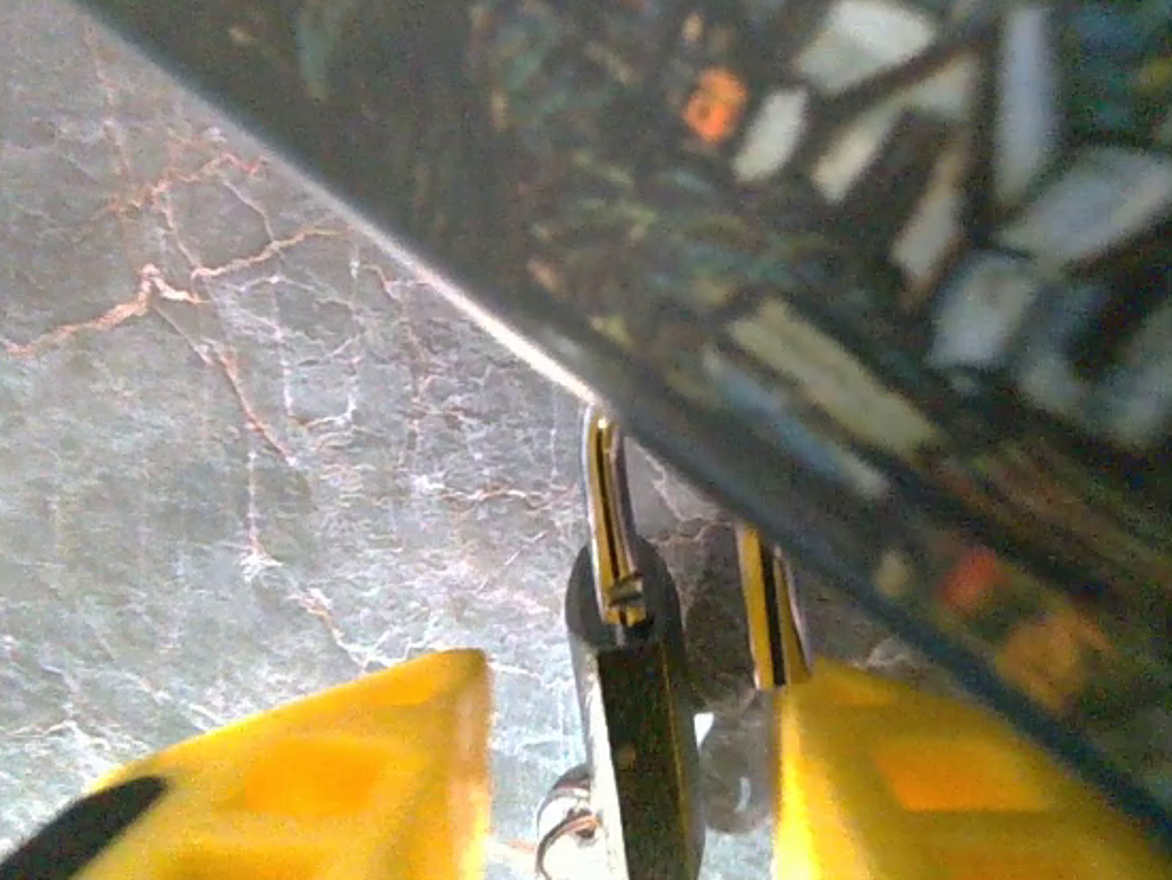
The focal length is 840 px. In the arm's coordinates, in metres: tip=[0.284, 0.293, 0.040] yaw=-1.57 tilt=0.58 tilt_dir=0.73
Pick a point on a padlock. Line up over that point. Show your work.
Padlock: at (646, 748)
Where the gripper would land: (632, 691)
Gap right in the picture ≈ 0.006 m
Gap up in the picture ≈ -0.001 m
Picture right, in the arm's axes = (cos(yaw), sin(yaw)) = (cos(-1.57), sin(-1.57)) = (0.001, -1.000)
Picture up, in the arm's axes = (-sin(yaw), cos(yaw)) = (1.000, 0.001)
Move = gap right * picture right + gap up * picture up = 0.006 * (0.001, -1.000) + (-0.001) * (1.000, 0.001) = (-0.001, -0.006) m
Goal = tip + move = (0.284, 0.293) + (-0.001, -0.006) = (0.283, 0.287) m
Distance to move = sqrt((-0.001)^2 + (-0.006)^2) = 0.006 m
Lined up before moving (within 0.02 m)? 0.006 < 0.02, so yes
